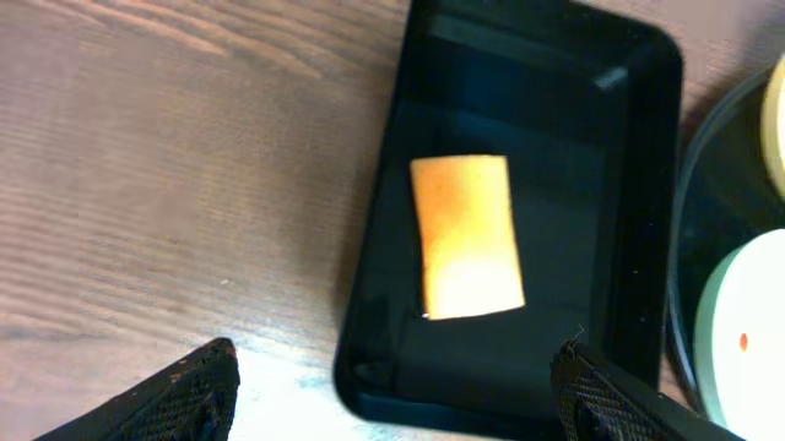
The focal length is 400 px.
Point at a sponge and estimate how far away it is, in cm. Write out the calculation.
Location: (466, 237)
Edges: (460, 156), (474, 315)
Apparent size = √((474 − 460)² + (315 − 156)²) = 160 px
Physical size ≈ 9.3 cm
Distance = focal length × physical size / apparent size = 400 × 9.3 / 160 = 23.3 cm
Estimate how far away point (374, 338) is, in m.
0.243
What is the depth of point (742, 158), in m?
0.306
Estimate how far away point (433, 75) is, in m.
0.273
